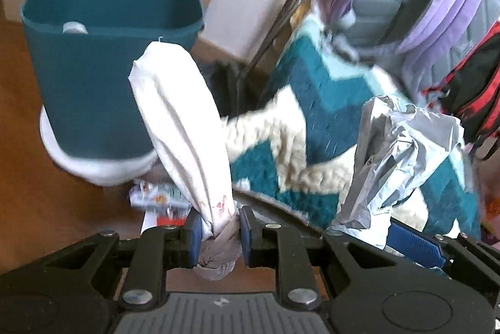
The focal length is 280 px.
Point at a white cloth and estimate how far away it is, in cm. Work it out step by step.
Position in the image: (176, 105)
Edge pixels: (165, 168), (225, 146)
Size in the image = √((225 − 165)² + (168 − 146)²) = 64 px
Physical size ≈ 3.3 cm
Depth = focal length × physical size ÷ size in the image = 280 × 3.3 ÷ 64 = 14.4 cm
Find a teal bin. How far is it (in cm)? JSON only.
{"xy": [130, 3], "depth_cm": 42.6}
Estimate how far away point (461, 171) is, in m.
0.516
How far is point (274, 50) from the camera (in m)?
0.795
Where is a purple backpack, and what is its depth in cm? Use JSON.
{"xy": [408, 3], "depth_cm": 41.8}
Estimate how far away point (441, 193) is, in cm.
43.0
